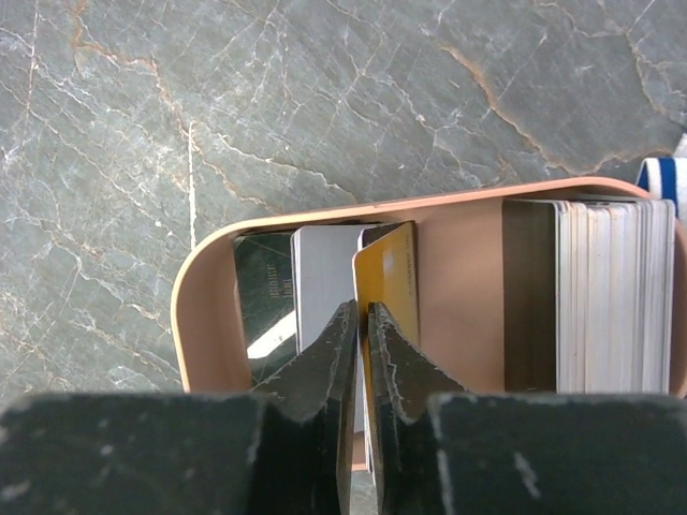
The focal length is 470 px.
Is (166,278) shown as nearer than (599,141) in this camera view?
No

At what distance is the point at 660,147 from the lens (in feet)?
0.618

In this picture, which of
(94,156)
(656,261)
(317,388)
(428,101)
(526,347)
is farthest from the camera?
(94,156)

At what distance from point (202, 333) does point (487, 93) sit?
155mm

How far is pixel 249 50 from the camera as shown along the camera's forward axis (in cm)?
20.3

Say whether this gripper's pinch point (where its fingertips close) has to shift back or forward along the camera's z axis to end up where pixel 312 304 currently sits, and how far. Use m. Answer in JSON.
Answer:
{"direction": "forward", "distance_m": 0.027}

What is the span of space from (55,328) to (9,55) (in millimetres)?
128

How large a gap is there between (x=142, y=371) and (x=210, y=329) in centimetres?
6.3

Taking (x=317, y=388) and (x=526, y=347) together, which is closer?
(x=317, y=388)

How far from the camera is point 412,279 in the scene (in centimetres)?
19.3

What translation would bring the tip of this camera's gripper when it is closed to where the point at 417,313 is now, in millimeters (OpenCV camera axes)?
(26, 7, 53)

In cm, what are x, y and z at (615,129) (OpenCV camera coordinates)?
(11.5, -5.4, 18.9)

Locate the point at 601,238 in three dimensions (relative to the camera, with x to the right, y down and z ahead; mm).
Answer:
(81, -6, 141)

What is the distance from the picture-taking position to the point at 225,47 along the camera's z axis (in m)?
0.204

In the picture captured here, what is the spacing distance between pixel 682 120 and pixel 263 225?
17.7 cm

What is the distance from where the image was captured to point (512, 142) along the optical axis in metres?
0.195

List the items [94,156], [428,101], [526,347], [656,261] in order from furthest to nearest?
[94,156], [428,101], [526,347], [656,261]

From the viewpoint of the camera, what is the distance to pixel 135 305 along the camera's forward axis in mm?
227

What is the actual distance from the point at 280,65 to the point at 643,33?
15.2 cm

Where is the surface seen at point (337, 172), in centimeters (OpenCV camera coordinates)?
(-0.2, -3.8, 20.6)

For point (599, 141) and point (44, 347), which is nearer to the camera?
point (599, 141)

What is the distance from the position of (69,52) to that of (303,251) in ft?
0.478

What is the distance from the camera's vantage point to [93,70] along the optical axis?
8.38 inches

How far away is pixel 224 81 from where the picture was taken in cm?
20.6

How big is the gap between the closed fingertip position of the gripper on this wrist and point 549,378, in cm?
6.8

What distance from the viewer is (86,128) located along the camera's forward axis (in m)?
0.217

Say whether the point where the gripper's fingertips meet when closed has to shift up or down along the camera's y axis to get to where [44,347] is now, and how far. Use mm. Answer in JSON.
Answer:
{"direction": "down", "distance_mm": 27}
